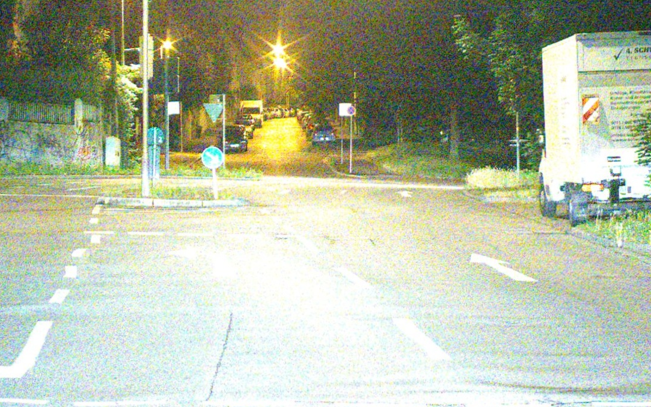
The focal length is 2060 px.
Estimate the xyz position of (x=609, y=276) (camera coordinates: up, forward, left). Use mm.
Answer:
(-796, 22528, -3101)

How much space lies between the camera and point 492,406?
38.3ft

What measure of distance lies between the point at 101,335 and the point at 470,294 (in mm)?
5020

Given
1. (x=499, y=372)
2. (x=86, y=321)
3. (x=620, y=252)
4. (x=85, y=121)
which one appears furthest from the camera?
(x=85, y=121)

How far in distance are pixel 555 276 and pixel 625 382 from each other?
9721mm

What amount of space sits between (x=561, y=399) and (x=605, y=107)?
20.1m

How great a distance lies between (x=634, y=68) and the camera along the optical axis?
31.5 metres

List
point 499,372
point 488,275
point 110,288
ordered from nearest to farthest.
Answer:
1. point 499,372
2. point 110,288
3. point 488,275

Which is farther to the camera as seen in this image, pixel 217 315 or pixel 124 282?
pixel 124 282

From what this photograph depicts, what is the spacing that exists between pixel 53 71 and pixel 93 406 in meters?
61.6

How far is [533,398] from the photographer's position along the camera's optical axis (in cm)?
1186

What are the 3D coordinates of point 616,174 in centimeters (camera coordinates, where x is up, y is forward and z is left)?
(45, 3159, -446)

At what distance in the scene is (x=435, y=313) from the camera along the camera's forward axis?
17.4 meters

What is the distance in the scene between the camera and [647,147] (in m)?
31.5

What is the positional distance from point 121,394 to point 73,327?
3626 mm

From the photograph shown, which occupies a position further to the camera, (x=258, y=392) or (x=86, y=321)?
(x=86, y=321)

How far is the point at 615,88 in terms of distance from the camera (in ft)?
103

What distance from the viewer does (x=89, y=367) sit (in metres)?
13.3

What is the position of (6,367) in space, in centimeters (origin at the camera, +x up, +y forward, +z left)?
(-104, 1313, 203)

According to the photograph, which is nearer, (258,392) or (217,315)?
(258,392)

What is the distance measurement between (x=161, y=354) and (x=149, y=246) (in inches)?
465

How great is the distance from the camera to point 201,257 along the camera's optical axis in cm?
2402

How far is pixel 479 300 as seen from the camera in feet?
62.0
